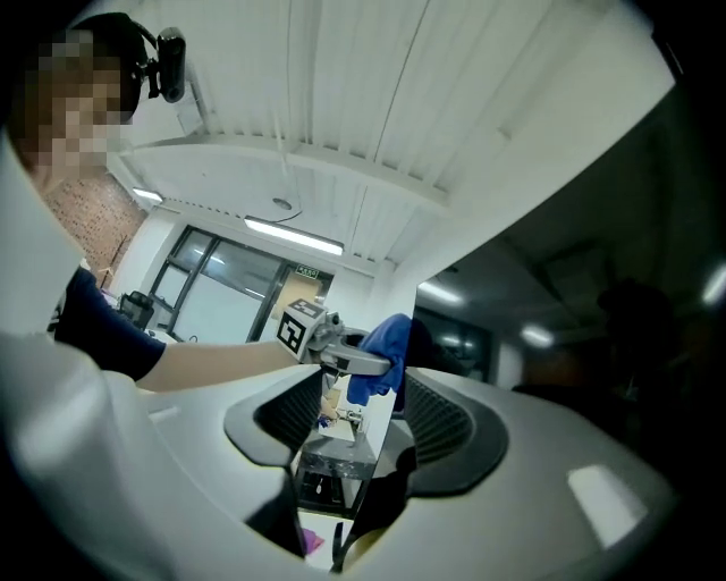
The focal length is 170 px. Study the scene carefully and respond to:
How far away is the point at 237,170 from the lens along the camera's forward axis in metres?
1.546

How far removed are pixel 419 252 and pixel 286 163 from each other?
58.37 inches

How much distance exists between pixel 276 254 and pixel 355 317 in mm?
1776

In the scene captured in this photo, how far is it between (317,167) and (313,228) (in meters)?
1.195

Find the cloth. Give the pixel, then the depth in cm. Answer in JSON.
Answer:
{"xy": [380, 339], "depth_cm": 23.3}

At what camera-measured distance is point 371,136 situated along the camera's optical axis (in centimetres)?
102.7

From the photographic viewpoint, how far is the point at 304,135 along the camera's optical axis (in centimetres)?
109.6

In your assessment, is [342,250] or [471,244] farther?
[342,250]

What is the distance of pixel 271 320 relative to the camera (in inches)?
99.66

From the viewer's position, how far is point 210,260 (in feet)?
8.616

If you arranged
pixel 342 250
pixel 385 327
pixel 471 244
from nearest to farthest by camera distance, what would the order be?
pixel 385 327, pixel 471 244, pixel 342 250

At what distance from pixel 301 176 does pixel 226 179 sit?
1252mm

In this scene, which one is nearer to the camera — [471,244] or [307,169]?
[471,244]

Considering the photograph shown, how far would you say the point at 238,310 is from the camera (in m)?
2.486

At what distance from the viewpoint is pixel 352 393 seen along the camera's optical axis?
9.66 inches

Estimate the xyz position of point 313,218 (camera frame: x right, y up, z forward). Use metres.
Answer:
(-0.661, 0.895, 2.108)

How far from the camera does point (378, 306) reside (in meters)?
2.401

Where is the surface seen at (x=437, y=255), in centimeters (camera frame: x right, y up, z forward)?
(58.4, 25.1, 130.8)
